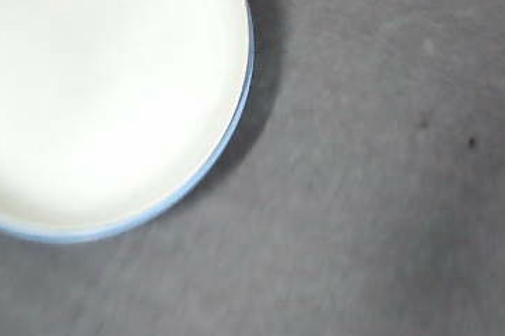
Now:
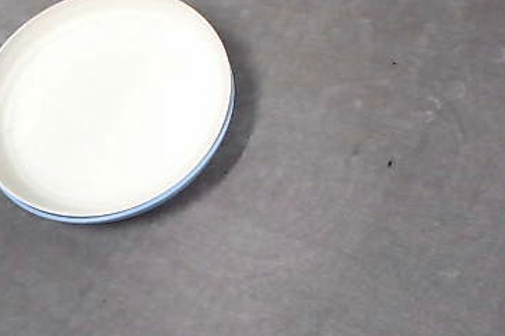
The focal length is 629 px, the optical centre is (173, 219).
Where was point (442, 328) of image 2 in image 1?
out of view
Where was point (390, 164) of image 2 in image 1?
[473, 144]
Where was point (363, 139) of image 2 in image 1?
[434, 103]
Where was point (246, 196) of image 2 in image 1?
[274, 189]
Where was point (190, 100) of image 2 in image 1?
[194, 45]
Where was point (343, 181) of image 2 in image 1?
[406, 168]
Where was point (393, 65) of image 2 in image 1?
out of view
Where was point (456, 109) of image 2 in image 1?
out of view
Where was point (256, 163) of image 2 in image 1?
[286, 138]
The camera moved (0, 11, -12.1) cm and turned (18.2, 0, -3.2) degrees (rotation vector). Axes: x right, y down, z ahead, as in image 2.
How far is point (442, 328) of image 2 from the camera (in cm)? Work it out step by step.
In image 1: out of view, so can't triangulate
Estimated depth ≈ 37.6 cm
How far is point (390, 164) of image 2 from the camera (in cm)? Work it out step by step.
In image 1: (473, 144)
Lens distortion: small
With the camera's turn undone = (473, 144) rotated by (-18.2, 0, 3.2) degrees = (476, 363)
Parallax in y = 363 - 164 = 199 px
Pixels from centre = 363 - 219 = 144 px
Depth = (focal length * move down - pixels from centre * move ahead) / parallax = (629 * 11 - 144 * (-12.1)) / 199 = (6919 - (-1742.4)) / 199 = 8661.4 / 199 = 43.5 cm
